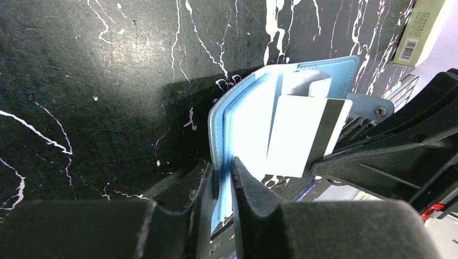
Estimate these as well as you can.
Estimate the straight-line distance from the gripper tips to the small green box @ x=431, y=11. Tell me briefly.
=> 37.3 cm from the fingertips.
